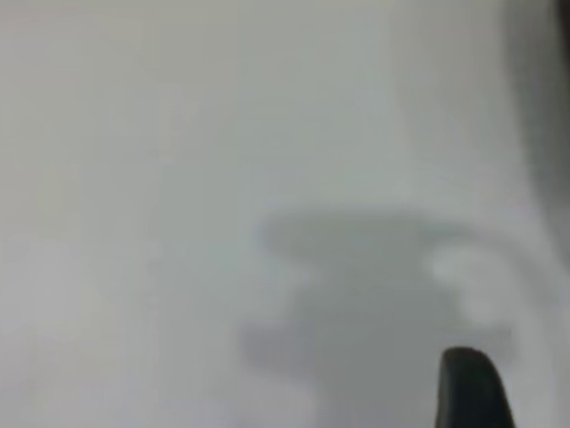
I'd like the distance from the camera to the point at x=12, y=47. Use a full sentence.
The point at x=12, y=47 appears at a camera distance of 48.9 centimetres.
The point at x=487, y=34 is how far from the point at x=543, y=294? Use a full sentence.
From the point at x=543, y=294 to the point at x=487, y=34 it is 16.0 centimetres.
Tell me how far into the scene the point at x=76, y=360 sits, measured from the camera. Use a full sentence.
The z-distance from the camera to the point at x=76, y=360 is 47.8 centimetres.
How far is the point at x=51, y=86 to the point at x=76, y=360? Use a full sentence.
The actual distance between the point at x=51, y=86 and the point at x=76, y=360 is close to 17.3 centimetres.
